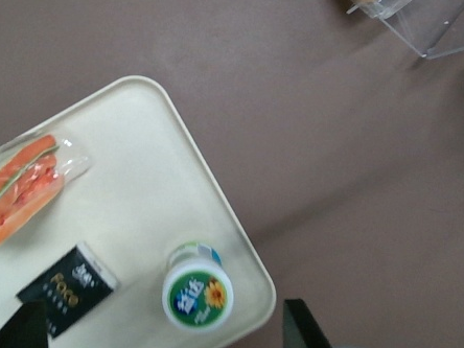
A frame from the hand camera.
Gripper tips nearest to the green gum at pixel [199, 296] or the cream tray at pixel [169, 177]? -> The green gum.
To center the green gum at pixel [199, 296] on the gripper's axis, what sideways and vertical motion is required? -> Right: 1.3 cm / down: 6.4 cm.
